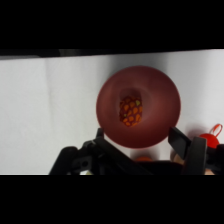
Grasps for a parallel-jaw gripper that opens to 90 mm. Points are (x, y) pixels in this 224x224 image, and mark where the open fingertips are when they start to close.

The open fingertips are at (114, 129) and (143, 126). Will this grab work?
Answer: No

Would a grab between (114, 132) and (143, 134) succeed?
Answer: No

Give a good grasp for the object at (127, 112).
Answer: [[114, 110], [145, 111]]

